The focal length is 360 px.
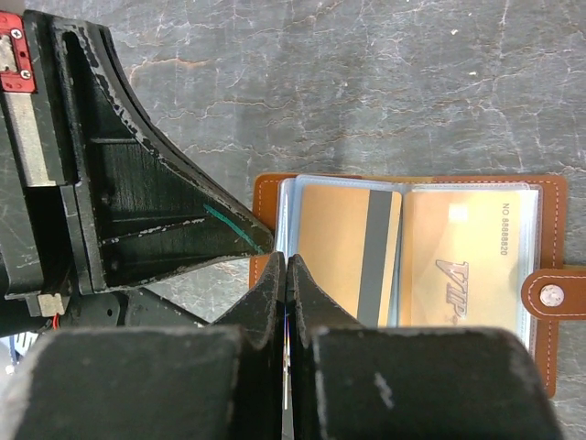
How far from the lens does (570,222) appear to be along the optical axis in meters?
0.170

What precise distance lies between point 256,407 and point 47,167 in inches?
4.08

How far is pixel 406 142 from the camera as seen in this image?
204 millimetres

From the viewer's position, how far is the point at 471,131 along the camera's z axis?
190mm

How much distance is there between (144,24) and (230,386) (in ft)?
1.115

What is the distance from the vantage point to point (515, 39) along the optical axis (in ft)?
0.596

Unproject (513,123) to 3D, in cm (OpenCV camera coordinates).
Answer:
(11.3, -5.0, 18.1)

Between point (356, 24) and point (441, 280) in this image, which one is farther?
point (356, 24)

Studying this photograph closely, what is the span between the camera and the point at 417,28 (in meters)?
0.202

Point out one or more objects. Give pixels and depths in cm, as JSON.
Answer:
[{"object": "VIP card", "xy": [467, 261], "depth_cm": 17.9}, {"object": "striped card", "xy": [348, 252], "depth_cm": 18.9}, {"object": "card holder", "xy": [549, 221], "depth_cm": 16.5}]

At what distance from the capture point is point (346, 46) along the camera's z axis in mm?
220

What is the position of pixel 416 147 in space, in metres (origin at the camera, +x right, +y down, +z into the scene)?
(0.070, -0.042, 0.202)

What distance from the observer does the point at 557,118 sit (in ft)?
0.568

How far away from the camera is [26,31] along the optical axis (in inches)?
3.81

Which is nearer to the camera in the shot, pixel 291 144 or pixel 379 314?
pixel 379 314

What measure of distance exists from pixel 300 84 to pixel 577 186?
162 mm

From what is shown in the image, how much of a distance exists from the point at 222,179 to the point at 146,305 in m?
0.123

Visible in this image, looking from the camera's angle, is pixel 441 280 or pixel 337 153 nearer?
pixel 441 280
